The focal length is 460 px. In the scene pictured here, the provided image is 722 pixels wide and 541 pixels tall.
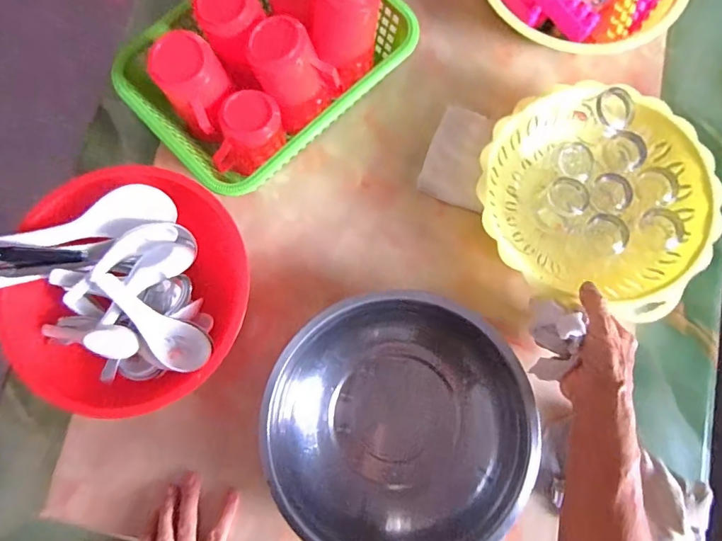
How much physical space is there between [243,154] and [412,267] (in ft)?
0.75

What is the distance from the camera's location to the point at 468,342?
0.47 m

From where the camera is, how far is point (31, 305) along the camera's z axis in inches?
18.74

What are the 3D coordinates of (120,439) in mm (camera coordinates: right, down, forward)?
(-267, 187, 511)

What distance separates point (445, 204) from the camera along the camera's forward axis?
0.55m

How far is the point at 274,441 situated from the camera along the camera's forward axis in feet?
1.50

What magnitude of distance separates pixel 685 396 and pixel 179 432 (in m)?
0.57

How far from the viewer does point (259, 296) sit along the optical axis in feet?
1.76

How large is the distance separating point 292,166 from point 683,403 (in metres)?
0.52

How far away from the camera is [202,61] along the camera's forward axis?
466 mm

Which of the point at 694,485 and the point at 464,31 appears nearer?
the point at 694,485

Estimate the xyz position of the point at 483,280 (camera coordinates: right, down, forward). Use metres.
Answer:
(0.141, 0.012, 0.526)

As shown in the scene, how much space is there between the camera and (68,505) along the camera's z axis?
0.50 meters

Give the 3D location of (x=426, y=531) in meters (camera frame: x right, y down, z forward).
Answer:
(0.063, 0.252, 0.444)

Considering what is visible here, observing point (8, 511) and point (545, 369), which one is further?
point (8, 511)

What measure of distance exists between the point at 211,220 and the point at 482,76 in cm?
38.4

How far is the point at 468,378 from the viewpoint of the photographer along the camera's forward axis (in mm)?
479

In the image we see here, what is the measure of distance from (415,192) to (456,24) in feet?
0.79

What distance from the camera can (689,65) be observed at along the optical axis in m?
0.59

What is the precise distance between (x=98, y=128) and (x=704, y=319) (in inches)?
29.99
